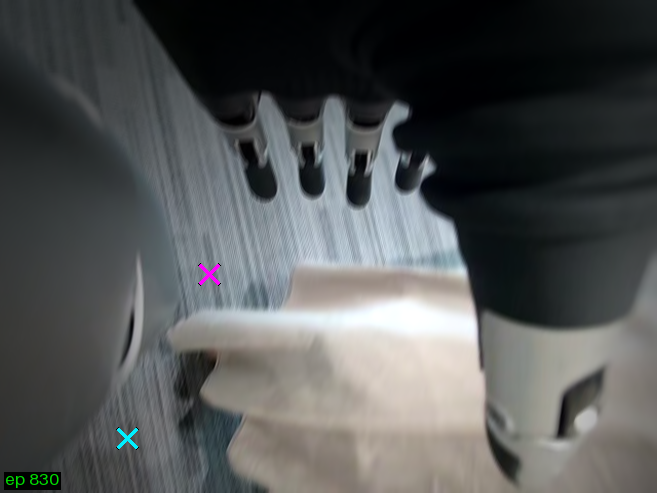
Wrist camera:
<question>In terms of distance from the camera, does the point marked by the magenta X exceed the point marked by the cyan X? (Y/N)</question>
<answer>Y</answer>
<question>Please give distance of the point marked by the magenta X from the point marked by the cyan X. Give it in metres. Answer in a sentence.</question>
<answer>A straight line from the point marked by the magenta X to the point marked by the cyan X would be 0.246 m long.</answer>
